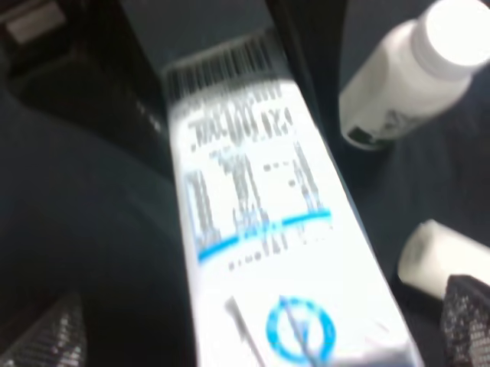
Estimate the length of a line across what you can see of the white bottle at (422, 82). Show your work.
True size: about 4.6 cm
Opposite edges: (390, 31), (441, 111)
Size in pixels = sqrt((441 - 390)^2 + (111 - 31)^2) = 95 px
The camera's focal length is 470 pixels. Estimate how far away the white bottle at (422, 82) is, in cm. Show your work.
Distance = focal length * true size / size in pixels = 470 * 4.6 / 95 = 22.8 cm
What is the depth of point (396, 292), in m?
0.295
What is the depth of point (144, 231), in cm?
29.8
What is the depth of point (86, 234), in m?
0.295
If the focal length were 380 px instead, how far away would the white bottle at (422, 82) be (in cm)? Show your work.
Distance = focal length * true size / size in pixels = 380 * 4.6 / 95 = 18.4 cm
